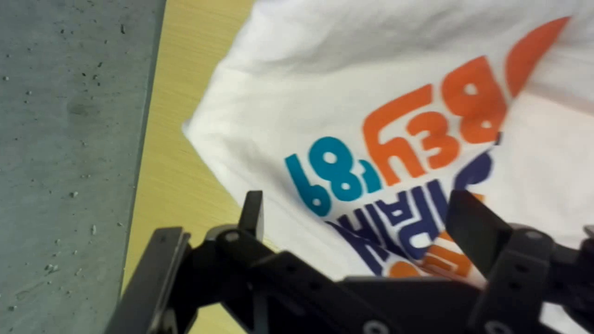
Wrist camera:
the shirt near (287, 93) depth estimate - 25.3 centimetres
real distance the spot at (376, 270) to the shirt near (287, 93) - 14.7 centimetres
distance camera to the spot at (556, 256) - 11.1 centimetres
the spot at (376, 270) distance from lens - 25.1 centimetres
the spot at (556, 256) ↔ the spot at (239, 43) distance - 23.5 centimetres
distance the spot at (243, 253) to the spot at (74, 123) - 37.5 centimetres
